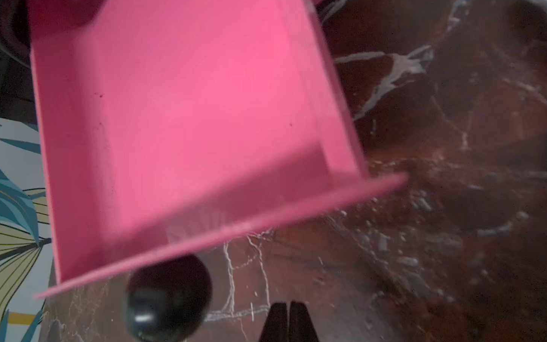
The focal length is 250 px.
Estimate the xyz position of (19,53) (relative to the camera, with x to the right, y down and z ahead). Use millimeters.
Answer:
(-151, -65, 158)

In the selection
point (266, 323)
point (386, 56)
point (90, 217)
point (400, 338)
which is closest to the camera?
point (266, 323)

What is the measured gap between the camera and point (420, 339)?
98mm

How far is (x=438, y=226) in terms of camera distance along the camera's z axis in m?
0.100

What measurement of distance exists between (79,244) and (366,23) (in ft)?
0.648

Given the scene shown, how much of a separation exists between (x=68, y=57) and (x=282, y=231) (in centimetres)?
16.9

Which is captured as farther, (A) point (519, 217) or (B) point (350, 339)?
(B) point (350, 339)

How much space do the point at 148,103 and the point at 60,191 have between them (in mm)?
71

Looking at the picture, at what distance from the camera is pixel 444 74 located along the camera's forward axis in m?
0.107

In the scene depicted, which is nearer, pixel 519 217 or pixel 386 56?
pixel 519 217

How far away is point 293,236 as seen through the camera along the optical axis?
0.144m

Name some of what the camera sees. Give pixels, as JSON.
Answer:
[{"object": "round black knob", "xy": [167, 300]}]

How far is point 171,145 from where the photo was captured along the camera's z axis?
0.131 meters

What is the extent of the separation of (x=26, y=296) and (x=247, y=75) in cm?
62.5

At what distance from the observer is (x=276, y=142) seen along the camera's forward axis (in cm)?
9.7

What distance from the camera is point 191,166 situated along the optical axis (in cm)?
12.3

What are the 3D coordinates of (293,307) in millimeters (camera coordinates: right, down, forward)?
(7, 44, 88)

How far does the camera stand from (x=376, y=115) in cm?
12.4
